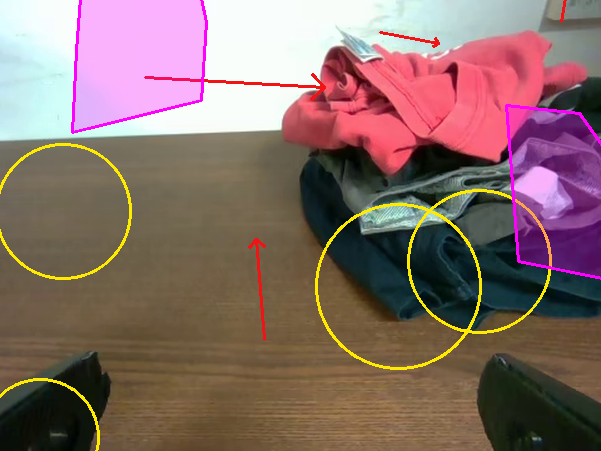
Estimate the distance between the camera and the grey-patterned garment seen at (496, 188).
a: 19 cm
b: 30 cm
b
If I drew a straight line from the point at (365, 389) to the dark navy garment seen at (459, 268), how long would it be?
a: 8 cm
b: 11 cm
b
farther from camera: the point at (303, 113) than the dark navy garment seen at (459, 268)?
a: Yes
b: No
a
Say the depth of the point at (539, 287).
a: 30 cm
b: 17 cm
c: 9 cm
a
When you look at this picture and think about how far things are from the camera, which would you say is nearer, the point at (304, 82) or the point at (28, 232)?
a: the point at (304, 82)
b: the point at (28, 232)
b
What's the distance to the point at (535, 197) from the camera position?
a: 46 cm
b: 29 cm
b
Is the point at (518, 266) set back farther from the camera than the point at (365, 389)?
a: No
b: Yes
b
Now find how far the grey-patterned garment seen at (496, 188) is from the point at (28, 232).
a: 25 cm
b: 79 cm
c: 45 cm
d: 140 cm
c
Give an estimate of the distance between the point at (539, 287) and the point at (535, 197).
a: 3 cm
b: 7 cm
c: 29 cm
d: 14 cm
b
